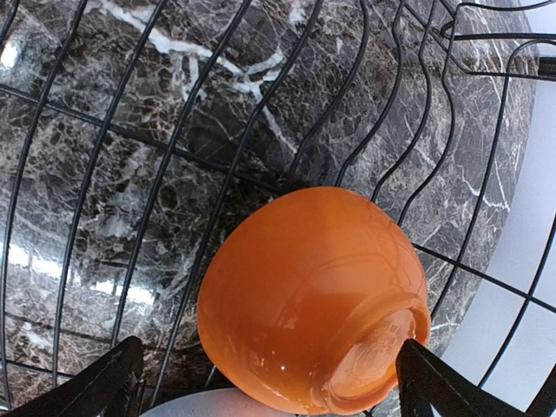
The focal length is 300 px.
Operator: depth from camera for the orange bowl located at (317, 295)
Report lengths in cm. Leave out the unit.
Robot: 9.8
Operator: checking depth order, pixel (243, 307) or pixel (500, 168) nearer the camera?
Robot: pixel (243, 307)
Operator: From this vantage point, how far off is pixel (129, 134)? Report lengths in cm. Leave out the unit.
Robot: 11.4
Operator: Guess how far pixel (202, 79) is from the lens. Report lengths in cm. Leave out the unit.
Robot: 12.2
Operator: Camera distance of pixel (314, 273)? Report lengths in cm. Leave out the unit.
Robot: 10.1
